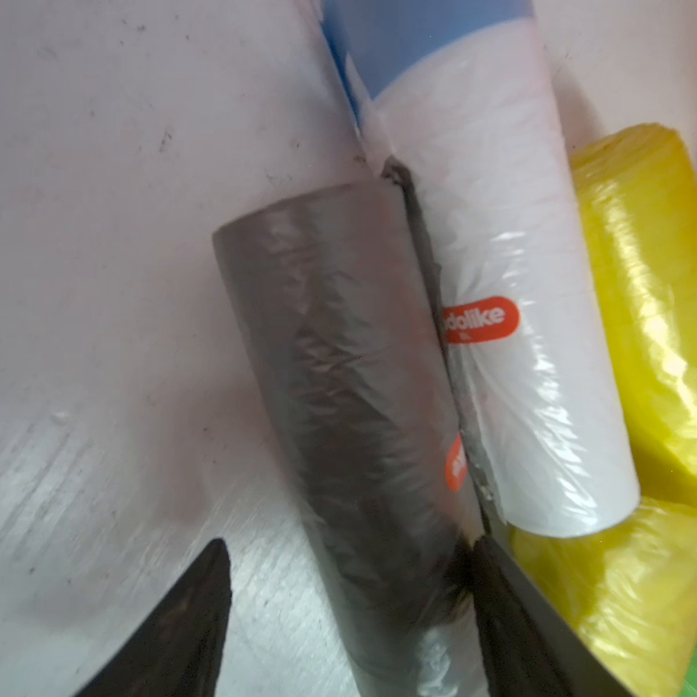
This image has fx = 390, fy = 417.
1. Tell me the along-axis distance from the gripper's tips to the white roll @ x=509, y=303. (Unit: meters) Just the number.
0.026
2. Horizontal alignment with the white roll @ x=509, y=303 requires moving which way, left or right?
right
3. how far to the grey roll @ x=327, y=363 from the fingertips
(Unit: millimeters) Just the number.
50
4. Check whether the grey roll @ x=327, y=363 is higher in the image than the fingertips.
yes
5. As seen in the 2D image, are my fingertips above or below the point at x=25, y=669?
above
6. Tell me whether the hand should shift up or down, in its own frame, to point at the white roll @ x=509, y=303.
up
